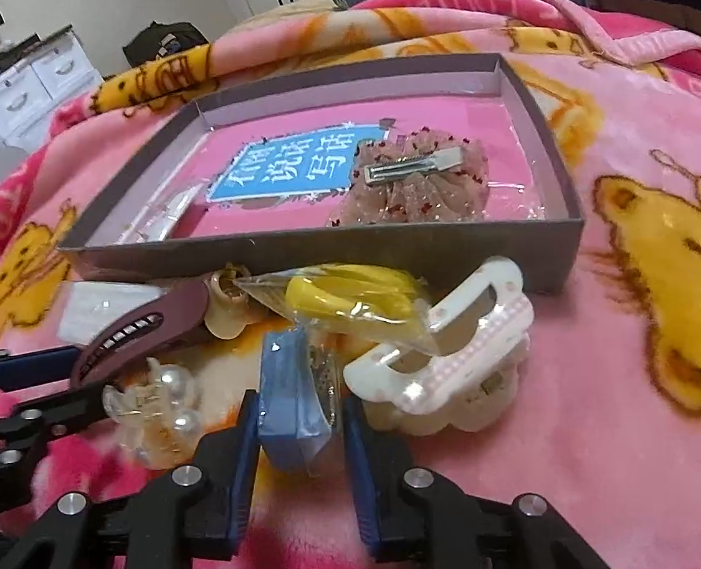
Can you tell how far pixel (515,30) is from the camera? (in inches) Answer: Approx. 14.1 in
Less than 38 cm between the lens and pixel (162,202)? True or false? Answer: True
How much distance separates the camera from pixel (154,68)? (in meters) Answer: Approx. 0.425 m
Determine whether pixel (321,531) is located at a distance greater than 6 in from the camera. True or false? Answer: False
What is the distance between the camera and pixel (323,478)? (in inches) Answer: Approx. 4.9 in
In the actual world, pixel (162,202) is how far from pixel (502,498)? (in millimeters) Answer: Approx. 306 mm
